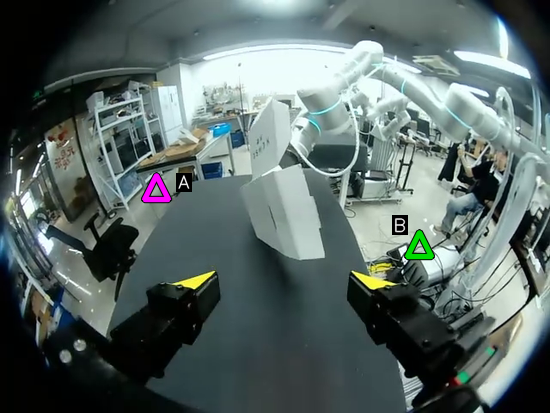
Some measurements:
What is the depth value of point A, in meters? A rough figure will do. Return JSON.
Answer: {"value_m": 2.5}
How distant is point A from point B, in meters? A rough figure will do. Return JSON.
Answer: {"value_m": 3.7}
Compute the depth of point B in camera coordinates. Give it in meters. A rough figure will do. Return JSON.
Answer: {"value_m": 1.3}
